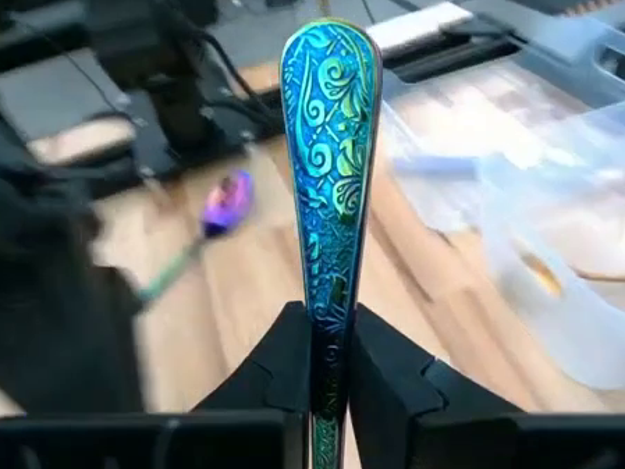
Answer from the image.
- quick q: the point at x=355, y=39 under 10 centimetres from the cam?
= Yes
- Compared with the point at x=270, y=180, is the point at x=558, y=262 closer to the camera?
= Yes
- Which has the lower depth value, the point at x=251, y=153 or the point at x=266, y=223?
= point at x=266, y=223
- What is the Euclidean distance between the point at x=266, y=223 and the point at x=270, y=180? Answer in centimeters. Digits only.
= 5.9
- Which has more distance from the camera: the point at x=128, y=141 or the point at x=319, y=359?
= point at x=128, y=141
